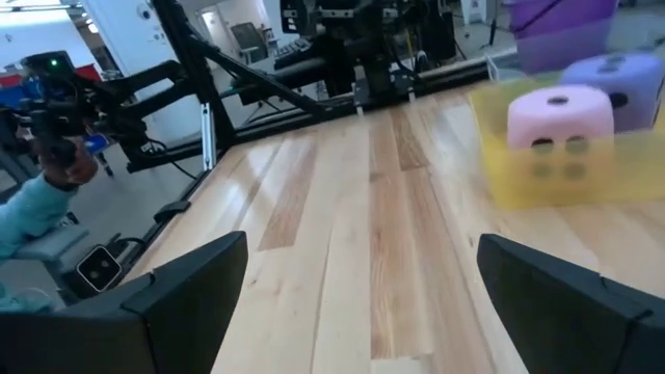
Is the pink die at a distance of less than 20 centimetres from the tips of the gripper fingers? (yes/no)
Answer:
no
